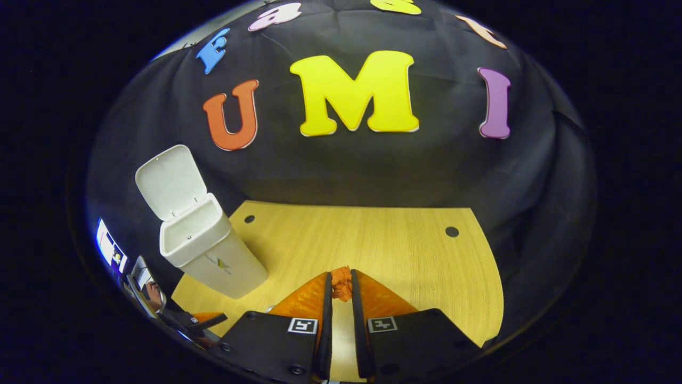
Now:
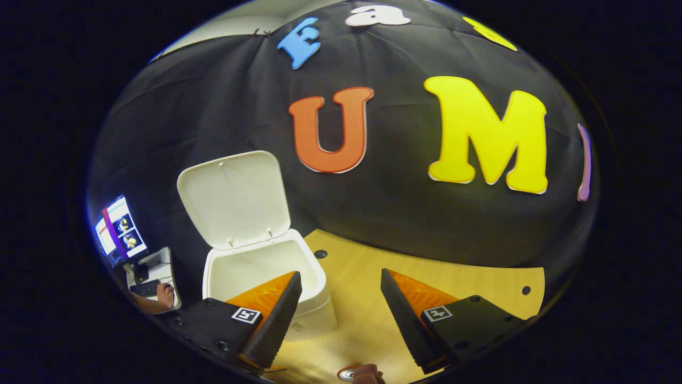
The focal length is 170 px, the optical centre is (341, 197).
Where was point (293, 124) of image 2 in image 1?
[207, 118]
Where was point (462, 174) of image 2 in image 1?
[327, 127]
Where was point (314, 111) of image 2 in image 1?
[220, 105]
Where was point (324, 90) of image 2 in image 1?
[226, 87]
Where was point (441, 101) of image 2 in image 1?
[302, 77]
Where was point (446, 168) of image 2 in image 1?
[313, 125]
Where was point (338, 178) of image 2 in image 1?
[244, 152]
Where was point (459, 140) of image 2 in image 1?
[318, 103]
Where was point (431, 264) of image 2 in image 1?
[336, 207]
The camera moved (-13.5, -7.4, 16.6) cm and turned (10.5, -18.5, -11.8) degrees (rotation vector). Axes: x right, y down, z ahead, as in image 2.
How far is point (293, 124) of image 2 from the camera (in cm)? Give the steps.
Same point in image 1: (207, 118)
Lens distortion: too large to triangulate
Depth ~ 54.1 cm
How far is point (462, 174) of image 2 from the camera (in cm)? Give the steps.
Same point in image 1: (327, 127)
Lens distortion: too large to triangulate
Depth ~ 33.4 cm
